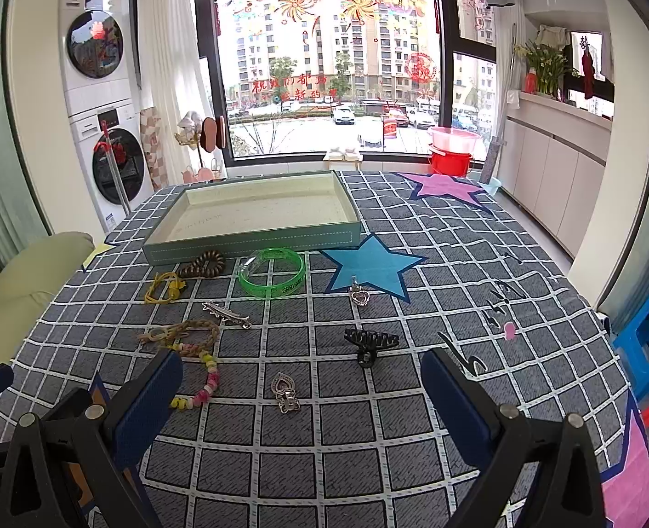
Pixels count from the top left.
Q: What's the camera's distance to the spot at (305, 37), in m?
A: Roughly 1.578 metres.
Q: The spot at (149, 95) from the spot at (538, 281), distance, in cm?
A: They're about 241.3 centimetres apart.
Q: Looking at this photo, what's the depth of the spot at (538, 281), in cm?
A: Roughly 29.3 centimetres from the viewpoint.
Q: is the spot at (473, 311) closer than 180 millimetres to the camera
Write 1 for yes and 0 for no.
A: 0
